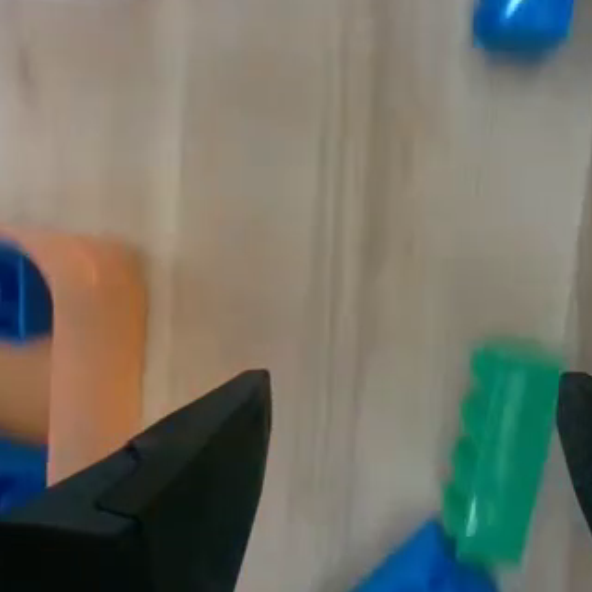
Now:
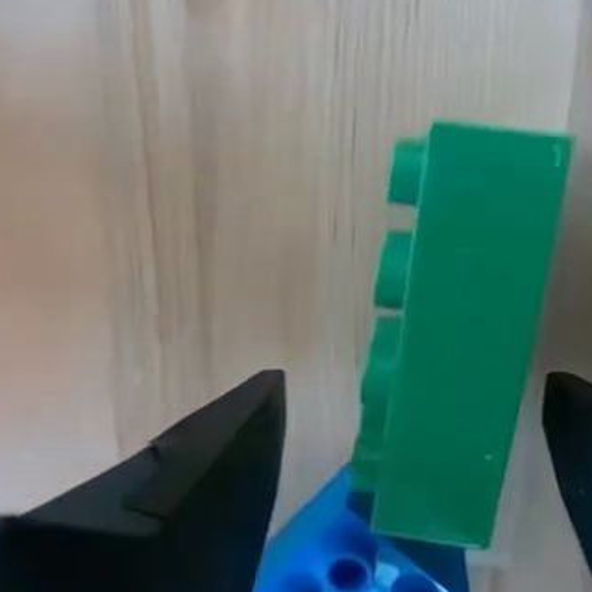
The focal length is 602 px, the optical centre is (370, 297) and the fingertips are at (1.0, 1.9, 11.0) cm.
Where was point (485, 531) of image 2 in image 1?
[525, 553]
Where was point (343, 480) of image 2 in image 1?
[435, 524]
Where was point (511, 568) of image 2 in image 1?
[525, 590]
